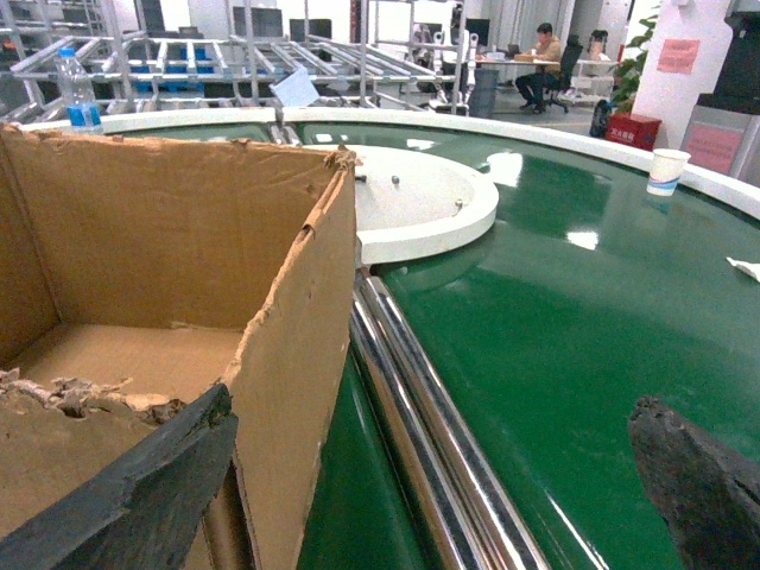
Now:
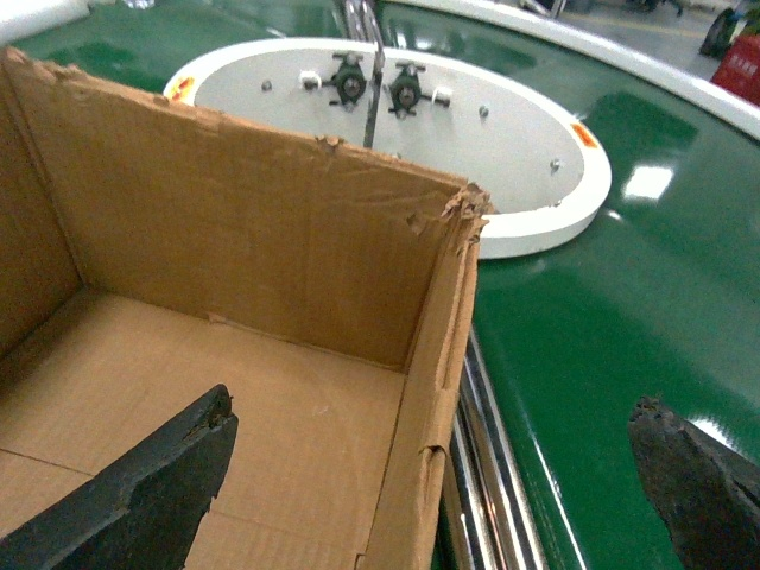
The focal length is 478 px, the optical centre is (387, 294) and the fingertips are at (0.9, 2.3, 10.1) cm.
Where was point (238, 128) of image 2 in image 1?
[175, 145]
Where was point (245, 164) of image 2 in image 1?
[183, 173]
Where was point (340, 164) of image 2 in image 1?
[250, 157]
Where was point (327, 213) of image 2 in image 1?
[248, 198]
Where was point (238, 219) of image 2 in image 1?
[183, 221]
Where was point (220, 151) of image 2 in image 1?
[164, 166]
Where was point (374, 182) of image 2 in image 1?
[277, 165]
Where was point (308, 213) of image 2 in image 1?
[234, 202]
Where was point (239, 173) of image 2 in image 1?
[180, 182]
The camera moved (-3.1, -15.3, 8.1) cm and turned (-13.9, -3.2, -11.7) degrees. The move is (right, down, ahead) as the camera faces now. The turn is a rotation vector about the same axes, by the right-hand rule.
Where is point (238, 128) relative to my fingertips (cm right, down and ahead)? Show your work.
In image 1: (175, 145)
Lens distortion: small
Corrected for the turn = (175, 145) rotated by (13.9, 3.2, 11.7) degrees = (232, -33)
Disparity in y = -33 - 128 = -161 px
Pixels from centre = -33 - 294 = -327 px
Depth = (focal length × move down - pixels from centre × move ahead) / disparity = (478 × (-15.3) - (-327) × 8.1) / (-161) = (-7313.4 - (-2648.7)) / (-161) = -4664.7 / (-161) = 29.0 cm
Right of the camera = (x - centre x) × depth / focal length = (238 - 387) × 29.0 / 478 = -9.0 cm
Down from the camera = (y - centre y) × depth / focal length = (128 - 294) × 29.0 / 478 = -10.1 cm
From the fingertips = (right, down, depth) - fingertips = (-9.0, -10.1, 29.0) - (0.9, 2.3, 10.1) = (-9.9, -12.4, 18.9) cm
Between the fingers? no
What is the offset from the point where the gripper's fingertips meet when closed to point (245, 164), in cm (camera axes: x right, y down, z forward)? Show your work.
In image 1: (183, 173)
Lens distortion: small
Corrected for the turn = (183, 173) rotated by (13.9, 3.2, 11.7) degrees = (237, 2)
Disparity in y = 2 - 164 = -162 px
Pixels from centre = 2 - 294 = -292 px
Depth = (focal length × move down - pixels from centre × move ahead) / disparity = (478 × (-15.3) - (-292) × 8.1) / (-162) = (-7313.4 - (-2365.2)) / (-162) = -4948.2 / (-162) = 30.5 cm
Right of the camera = (x - centre x) × depth / focal length = (245 - 387) × 30.5 / 478 = -9.1 cm
Down from the camera = (y - centre y) × depth / focal length = (164 - 294) × 30.5 / 478 = -8.3 cm
From the fingertips = (right, down, depth) - fingertips = (-9.1, -8.3, 30.5) - (0.9, 2.3, 10.1) = (-10.0, -10.6, 20.4) cm
Between the fingers? no
